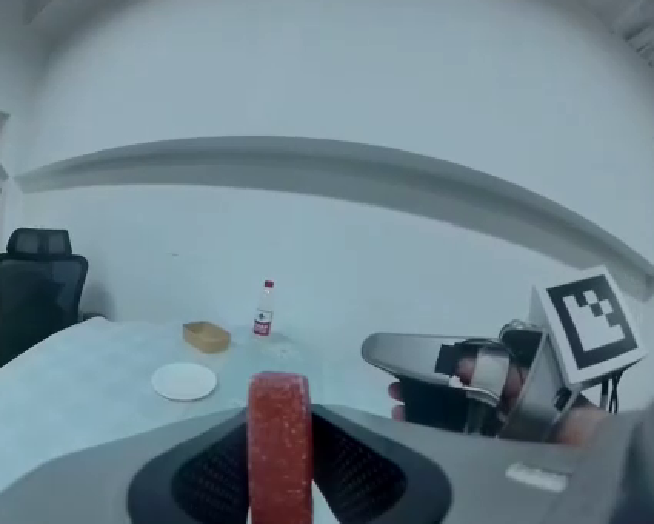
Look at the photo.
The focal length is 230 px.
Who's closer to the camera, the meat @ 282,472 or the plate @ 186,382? The meat is nearer the lens.
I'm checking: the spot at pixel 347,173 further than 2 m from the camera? no
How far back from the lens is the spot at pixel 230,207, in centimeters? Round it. 96 cm, roughly.
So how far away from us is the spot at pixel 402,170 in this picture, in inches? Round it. 36 in.
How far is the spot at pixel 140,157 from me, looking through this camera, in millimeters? It's 998 mm away.
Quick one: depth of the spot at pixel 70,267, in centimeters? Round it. 77 cm or so.
